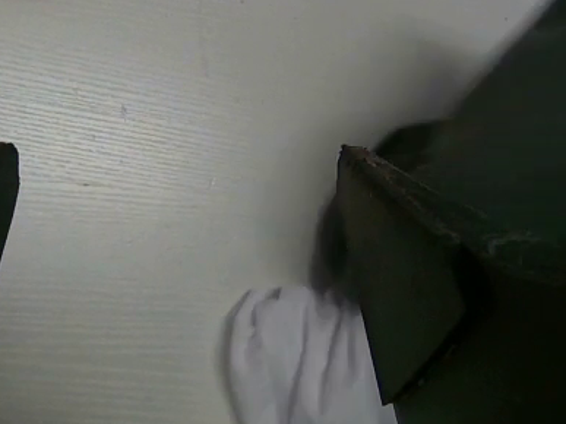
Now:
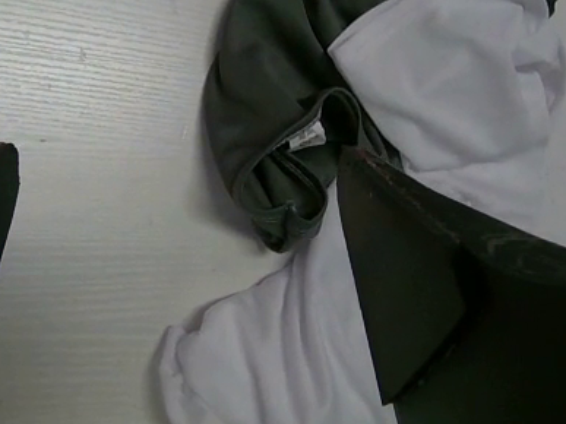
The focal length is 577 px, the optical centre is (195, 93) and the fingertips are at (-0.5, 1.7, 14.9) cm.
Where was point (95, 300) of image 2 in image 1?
[128, 335]
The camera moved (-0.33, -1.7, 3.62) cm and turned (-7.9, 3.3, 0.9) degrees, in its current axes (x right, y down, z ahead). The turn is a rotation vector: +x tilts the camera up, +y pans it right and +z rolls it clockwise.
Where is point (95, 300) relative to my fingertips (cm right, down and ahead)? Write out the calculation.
Match in image 1: (128, 335)
Lens distortion: small
Without the rotation = (128, 335) rotated by (7.9, -3.3, -0.9) degrees = (101, 249)
Parallax in y = 249 − 300 = -51 px
Pixels from centre = 249 − 93 = 156 px
Depth = (focal length × move down − pixels from centre × move ahead) / parallax = (577 × (-1.7) − 156 × 3.62) / (-51) = (-980.9 − 564.72) / (-51) = -1545.62 / (-51) = 30.3 cm
Right of the camera = (x − centre x) × depth / focal length = (95 − 195) × 30.3 / 577 = -5.3 cm
Down from the camera = (y − centre y) × depth / focal length = (300 − 93) × 30.3 / 577 = 10.9 cm
From the fingertips = (right, down, depth) − fingertips = (-5.3, 10.9, 30.3) − (-0.5, 1.7, 14.9) = (-4.8, 9.2, 15.4) cm
If I closed now, would that point be between the fingertips? no
